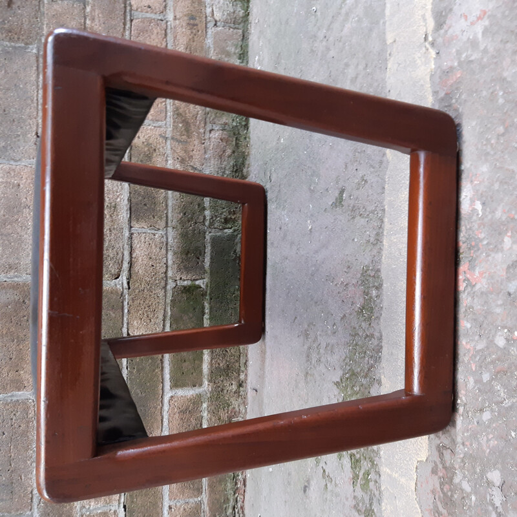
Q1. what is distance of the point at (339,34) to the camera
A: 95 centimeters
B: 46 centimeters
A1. A: 95 centimeters

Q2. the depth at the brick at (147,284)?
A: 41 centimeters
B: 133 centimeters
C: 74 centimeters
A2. B: 133 centimeters

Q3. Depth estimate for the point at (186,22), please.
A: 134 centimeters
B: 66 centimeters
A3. A: 134 centimeters

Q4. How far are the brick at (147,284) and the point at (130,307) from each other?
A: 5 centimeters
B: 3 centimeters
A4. A: 5 centimeters

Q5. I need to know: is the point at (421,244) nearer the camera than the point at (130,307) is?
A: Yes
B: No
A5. A: Yes

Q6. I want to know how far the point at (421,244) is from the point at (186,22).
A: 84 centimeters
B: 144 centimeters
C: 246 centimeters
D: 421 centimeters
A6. A: 84 centimeters

